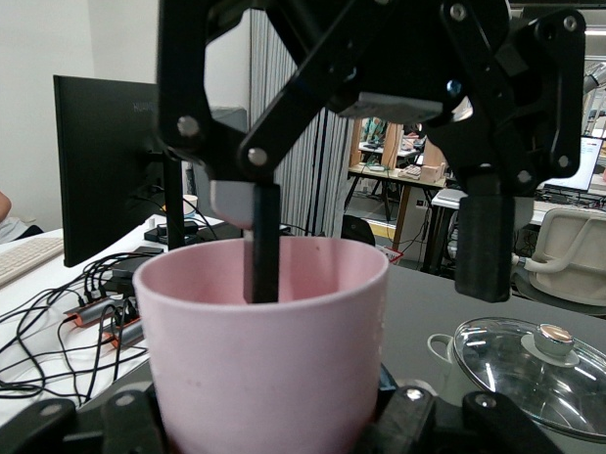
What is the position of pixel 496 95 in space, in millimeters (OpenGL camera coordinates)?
(76, 52, -147)

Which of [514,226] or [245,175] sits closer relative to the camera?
[245,175]

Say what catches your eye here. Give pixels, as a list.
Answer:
- pale wall (38,98)

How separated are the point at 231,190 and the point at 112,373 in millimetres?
644

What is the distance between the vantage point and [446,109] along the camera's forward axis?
0.489 ft

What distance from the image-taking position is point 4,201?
59.70 inches

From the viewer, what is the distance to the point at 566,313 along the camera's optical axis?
3.130 feet

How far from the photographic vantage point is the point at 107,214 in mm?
747

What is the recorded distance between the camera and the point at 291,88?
0.384 feet

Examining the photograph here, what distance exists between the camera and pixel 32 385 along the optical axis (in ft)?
1.93

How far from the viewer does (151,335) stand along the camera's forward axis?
8.7 centimetres

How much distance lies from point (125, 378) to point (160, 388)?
619 millimetres

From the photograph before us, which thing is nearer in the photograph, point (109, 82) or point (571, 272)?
point (109, 82)

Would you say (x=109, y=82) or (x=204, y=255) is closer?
(x=204, y=255)

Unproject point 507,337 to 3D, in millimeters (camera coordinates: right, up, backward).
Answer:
(300, -161, -548)

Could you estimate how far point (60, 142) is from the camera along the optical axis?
0.59 metres

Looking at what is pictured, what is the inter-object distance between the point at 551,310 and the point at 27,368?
1.15m

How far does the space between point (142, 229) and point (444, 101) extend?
1254 mm
